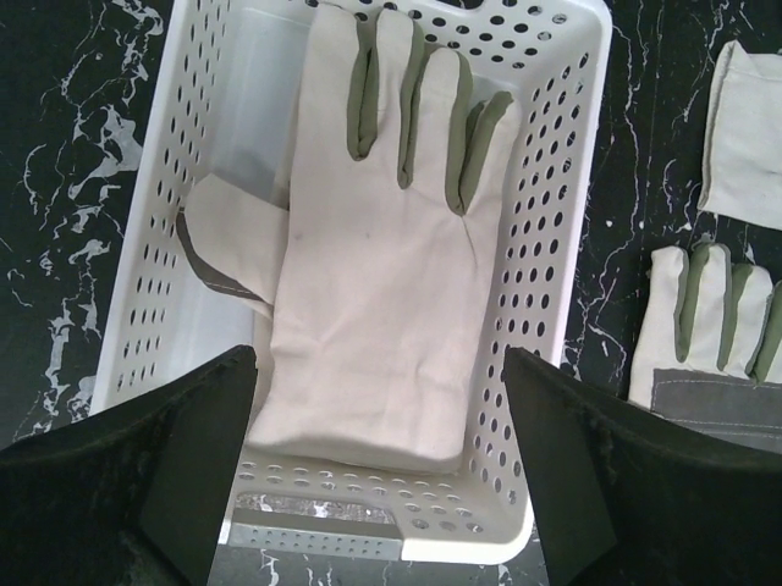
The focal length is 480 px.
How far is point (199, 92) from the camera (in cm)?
24.6
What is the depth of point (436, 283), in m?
0.290
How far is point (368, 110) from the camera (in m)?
0.277
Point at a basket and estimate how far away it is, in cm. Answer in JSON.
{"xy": [232, 64], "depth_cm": 28.7}
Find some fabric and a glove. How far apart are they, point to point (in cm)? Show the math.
Fabric: at (742, 161), depth: about 35.5 cm
Glove: at (706, 360), depth: about 34.2 cm
Gap across the image: about 15.2 cm
Depth gap = 35.5 - 34.2 = 1.3 cm
Straight-line distance = sqrt(gap across the image^2 + depth gap^2) = sqrt(15.2^2 + 1.3^2) = 15.3 cm
